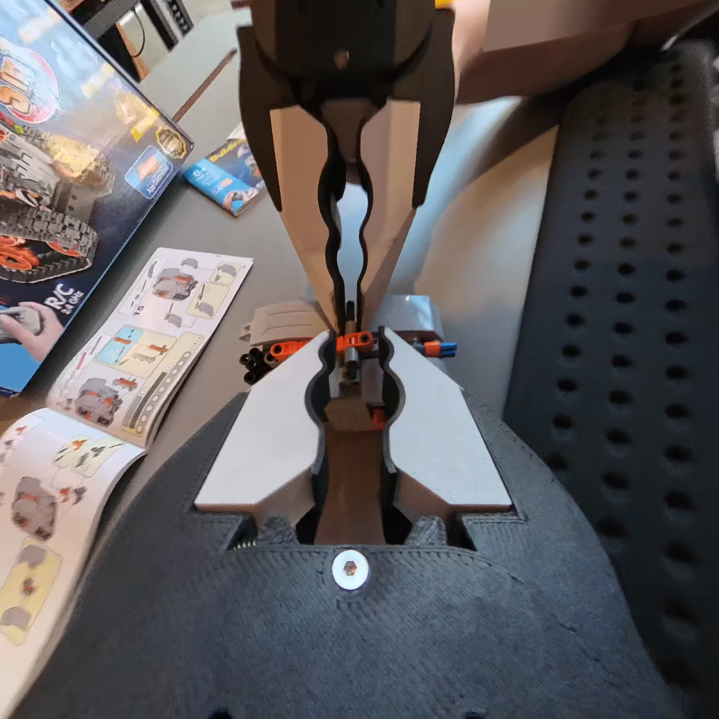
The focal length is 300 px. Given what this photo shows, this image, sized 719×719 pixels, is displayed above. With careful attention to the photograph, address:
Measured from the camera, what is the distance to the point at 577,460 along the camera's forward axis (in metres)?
0.15

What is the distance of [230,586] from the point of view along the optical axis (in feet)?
0.16

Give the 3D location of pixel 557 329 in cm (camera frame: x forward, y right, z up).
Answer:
(18.0, 11.8, 1.8)

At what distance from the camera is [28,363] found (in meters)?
0.26

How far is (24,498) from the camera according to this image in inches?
8.66

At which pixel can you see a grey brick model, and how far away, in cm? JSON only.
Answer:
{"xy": [280, 319], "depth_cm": 16.9}

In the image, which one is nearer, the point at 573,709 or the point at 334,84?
the point at 573,709

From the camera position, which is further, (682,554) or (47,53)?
(47,53)

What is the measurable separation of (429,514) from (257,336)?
13.4cm

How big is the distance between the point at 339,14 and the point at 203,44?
67.4 centimetres

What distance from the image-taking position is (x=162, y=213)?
35.2cm

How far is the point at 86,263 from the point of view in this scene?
0.28m

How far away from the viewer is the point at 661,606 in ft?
0.41

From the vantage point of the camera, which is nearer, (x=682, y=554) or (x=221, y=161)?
(x=682, y=554)

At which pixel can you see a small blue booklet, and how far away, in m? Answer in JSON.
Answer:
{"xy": [225, 179], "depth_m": 0.346}

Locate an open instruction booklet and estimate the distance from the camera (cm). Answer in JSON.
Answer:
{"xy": [155, 330], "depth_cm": 27.4}

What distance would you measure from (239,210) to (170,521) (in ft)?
1.09

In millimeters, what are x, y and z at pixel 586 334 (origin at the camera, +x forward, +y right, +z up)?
(175, 132, 15)

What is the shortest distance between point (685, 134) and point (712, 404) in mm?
206

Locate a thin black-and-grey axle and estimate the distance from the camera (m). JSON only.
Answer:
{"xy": [351, 356], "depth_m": 0.150}

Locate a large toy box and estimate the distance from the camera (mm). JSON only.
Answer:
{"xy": [58, 194], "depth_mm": 266}

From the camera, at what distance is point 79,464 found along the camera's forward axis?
217 mm
